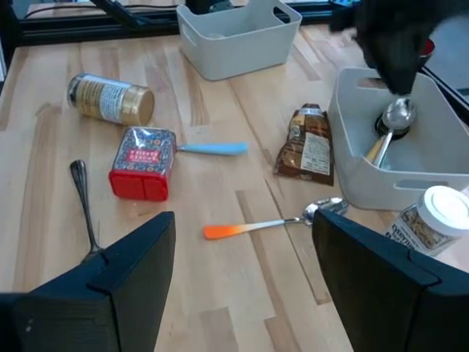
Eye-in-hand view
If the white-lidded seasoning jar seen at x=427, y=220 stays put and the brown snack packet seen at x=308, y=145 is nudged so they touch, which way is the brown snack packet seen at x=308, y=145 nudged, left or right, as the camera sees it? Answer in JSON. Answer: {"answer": "right"}
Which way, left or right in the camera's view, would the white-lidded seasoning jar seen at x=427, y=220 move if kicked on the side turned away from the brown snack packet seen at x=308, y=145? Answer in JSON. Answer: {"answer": "left"}
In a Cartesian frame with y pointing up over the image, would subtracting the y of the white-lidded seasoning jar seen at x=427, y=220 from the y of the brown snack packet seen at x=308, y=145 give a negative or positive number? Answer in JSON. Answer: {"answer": "positive"}
